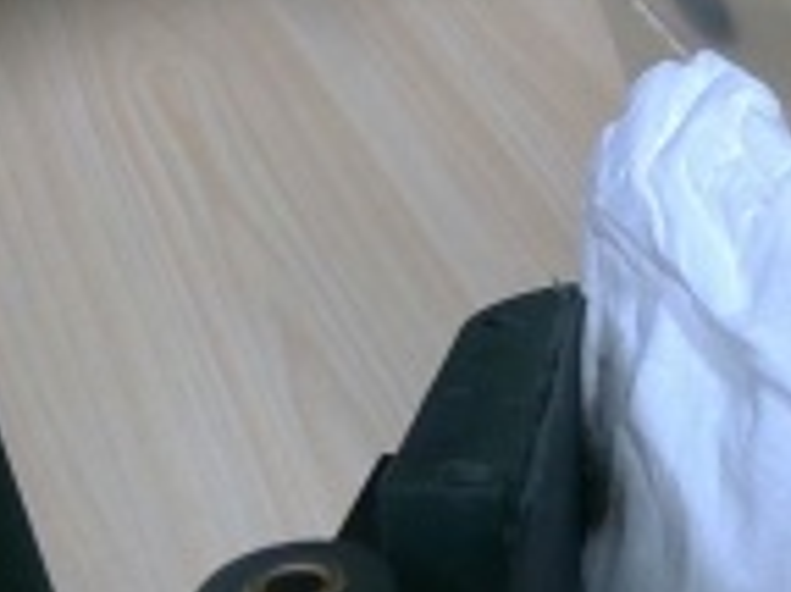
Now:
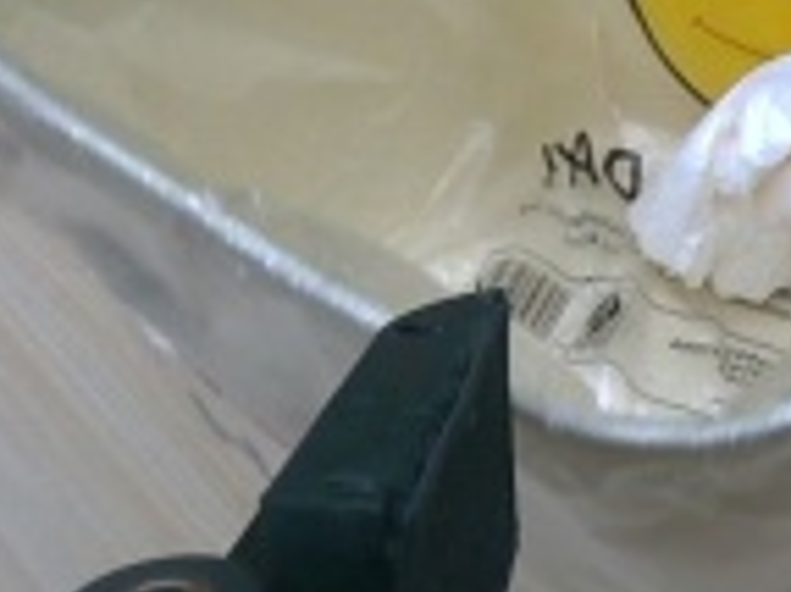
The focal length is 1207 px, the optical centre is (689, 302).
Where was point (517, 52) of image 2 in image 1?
out of view
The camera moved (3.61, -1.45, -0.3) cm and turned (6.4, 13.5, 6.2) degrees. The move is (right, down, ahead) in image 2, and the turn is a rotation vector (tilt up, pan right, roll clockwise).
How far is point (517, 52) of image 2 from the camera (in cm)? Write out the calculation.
Match in image 1: out of view, so can't triangulate
Estimated depth ≈ 29.2 cm
